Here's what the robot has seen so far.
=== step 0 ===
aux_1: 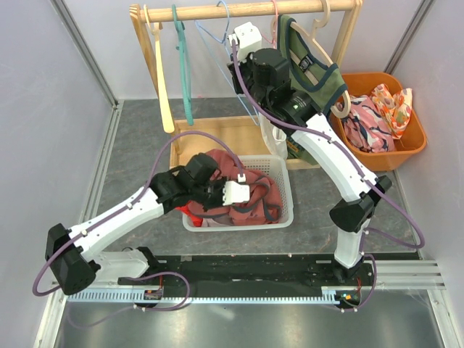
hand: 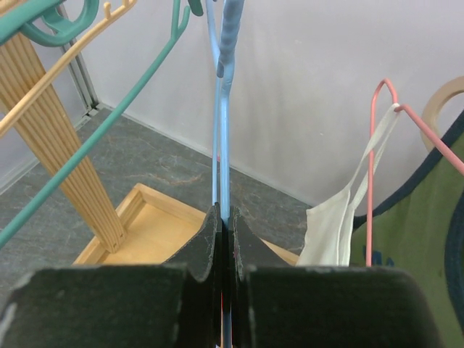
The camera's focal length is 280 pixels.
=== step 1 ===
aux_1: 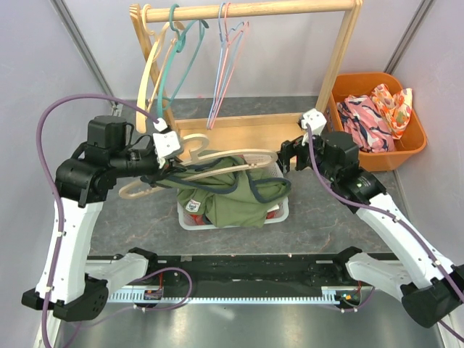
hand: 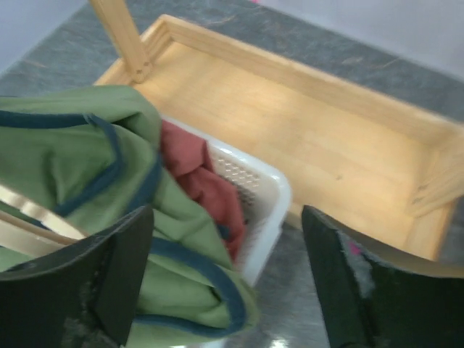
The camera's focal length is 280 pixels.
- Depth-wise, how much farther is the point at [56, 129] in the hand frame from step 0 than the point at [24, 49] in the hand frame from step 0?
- 6.0 cm.
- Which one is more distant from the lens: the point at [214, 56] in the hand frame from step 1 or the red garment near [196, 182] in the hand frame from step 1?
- The point at [214, 56] in the hand frame from step 1.
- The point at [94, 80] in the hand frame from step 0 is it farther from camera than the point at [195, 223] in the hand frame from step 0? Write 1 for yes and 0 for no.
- 1
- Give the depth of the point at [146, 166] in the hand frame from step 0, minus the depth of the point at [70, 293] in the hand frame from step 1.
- 60.8 cm.
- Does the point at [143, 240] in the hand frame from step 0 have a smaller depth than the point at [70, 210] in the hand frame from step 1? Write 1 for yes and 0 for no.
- 0
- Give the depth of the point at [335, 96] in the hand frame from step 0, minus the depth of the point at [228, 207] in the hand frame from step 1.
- 10.3 cm.
